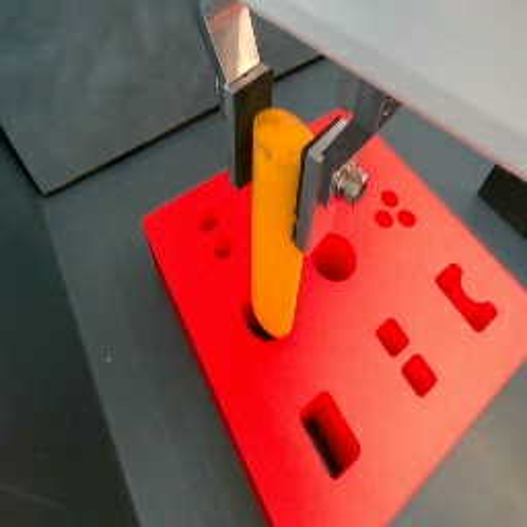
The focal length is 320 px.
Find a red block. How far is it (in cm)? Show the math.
Position in the image: (406, 328)
Edge pixels: (211, 390), (497, 264)
Apparent size = sqrt((497 - 211)^2 + (390 - 264)^2) = 313 px
Actual size ≈ 23.4 cm
Depth = focal length * actual size / apparent size = 320 * 23.4 / 313 = 23.9 cm
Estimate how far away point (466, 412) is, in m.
0.20
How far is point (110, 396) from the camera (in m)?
0.25
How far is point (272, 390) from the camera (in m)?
0.21
